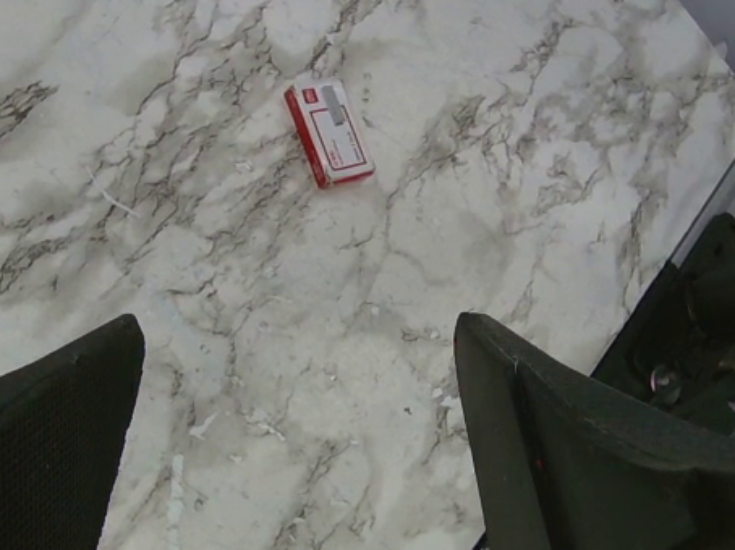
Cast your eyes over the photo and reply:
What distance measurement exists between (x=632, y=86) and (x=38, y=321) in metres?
0.521

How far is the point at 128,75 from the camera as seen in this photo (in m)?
0.368

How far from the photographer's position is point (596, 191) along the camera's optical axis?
0.528 metres

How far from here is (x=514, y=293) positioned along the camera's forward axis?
0.466 meters

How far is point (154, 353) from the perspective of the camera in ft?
1.129

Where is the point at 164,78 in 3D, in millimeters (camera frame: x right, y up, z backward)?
(-125, 121, -378)

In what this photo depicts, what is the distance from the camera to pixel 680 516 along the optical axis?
0.060m

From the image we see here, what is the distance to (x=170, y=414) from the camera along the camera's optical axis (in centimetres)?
34.1

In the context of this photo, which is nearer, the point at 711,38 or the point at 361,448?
the point at 361,448

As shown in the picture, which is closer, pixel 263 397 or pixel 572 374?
pixel 572 374

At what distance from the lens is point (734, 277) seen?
1.647ft

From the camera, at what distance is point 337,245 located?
0.409 meters

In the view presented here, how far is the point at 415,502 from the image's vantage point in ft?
1.302

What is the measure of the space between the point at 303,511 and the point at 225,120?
23.9 centimetres

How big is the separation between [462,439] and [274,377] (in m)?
0.134

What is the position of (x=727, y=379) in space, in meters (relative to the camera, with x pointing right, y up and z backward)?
(0.294, -0.085, -0.537)

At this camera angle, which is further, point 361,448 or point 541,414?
point 361,448

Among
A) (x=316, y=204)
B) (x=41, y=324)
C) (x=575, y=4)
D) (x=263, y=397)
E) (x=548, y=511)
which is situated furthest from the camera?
(x=575, y=4)

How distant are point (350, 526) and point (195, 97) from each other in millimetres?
275

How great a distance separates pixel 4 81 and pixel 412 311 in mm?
280

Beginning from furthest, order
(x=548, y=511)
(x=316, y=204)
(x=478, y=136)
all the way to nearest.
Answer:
(x=478, y=136)
(x=316, y=204)
(x=548, y=511)

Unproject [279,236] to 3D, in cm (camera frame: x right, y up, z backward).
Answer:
(-5.5, 2.4, -39.2)

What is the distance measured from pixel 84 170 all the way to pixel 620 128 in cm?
44.0
